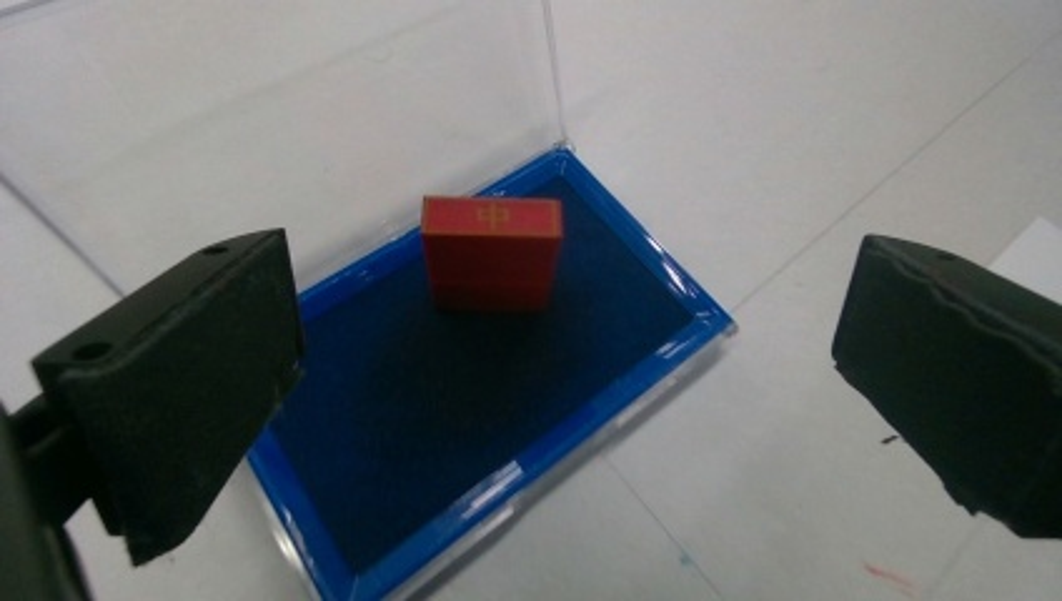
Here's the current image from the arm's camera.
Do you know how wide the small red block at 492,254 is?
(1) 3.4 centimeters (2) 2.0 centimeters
(1)
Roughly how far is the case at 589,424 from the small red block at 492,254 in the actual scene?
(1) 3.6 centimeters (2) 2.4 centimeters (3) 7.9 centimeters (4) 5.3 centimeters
(4)
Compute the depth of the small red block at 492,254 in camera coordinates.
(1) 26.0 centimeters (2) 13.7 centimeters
(2)
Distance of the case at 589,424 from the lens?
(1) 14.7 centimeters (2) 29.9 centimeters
(1)
